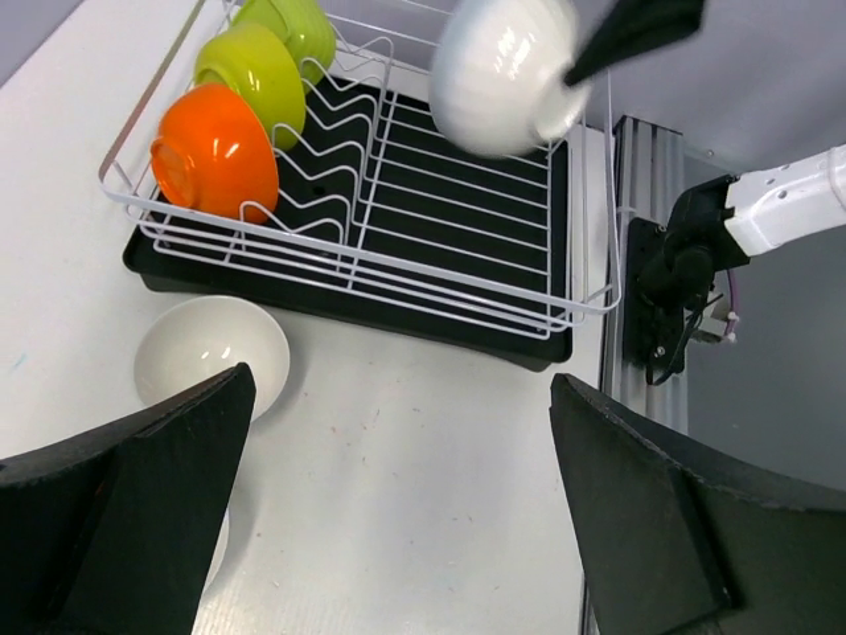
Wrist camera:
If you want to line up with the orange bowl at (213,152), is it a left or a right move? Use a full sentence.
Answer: The side of the gripper that the orange bowl at (213,152) is on is the left.
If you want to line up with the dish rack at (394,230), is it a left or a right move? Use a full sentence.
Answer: The side of the gripper that the dish rack at (394,230) is on is the left.
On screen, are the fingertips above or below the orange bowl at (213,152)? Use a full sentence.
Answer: The fingertips appear below the orange bowl at (213,152) in the photo.
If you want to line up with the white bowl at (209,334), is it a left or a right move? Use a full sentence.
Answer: The side of the gripper that the white bowl at (209,334) is on is the left.
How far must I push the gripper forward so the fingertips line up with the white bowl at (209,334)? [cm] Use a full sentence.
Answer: Counting only the direction the gripper points, the white bowl at (209,334) is ahead of the jaw tips by 18.5 centimeters.
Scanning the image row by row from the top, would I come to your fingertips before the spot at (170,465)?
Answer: Yes.
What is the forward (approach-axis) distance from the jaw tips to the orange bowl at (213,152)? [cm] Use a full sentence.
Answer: For the fingertips to be even with the orange bowl at (213,152), the arm must advance 25.6 centimeters.
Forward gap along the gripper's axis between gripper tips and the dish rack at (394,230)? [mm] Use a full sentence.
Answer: Counting only the direction the gripper points, the dish rack at (394,230) is ahead of the jaw tips by 306 millimeters.
